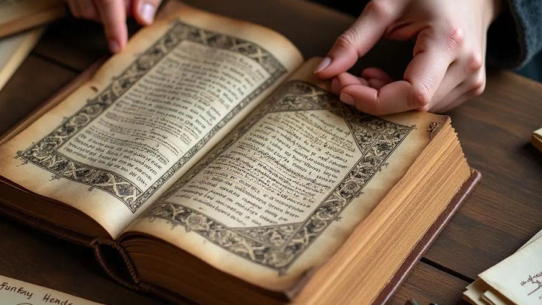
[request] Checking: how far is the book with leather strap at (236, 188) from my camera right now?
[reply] Roughly 73.7 centimetres
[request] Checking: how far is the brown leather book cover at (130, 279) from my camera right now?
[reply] Roughly 74.9 centimetres
